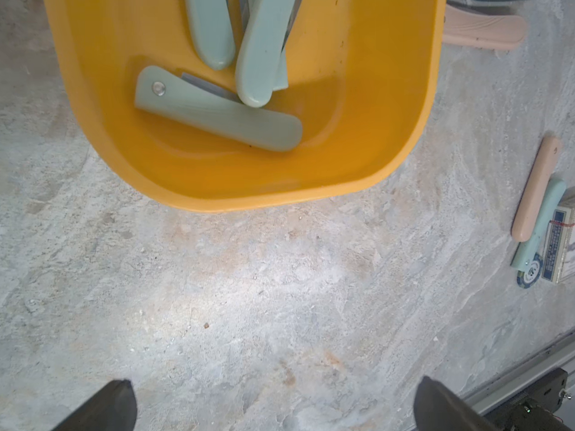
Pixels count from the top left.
You point straight at the yellow plastic tub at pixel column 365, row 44 after moving 5cm right and 9cm up.
In the gripper's forward direction, the gap from the tips to the yellow plastic tub measures 15cm.
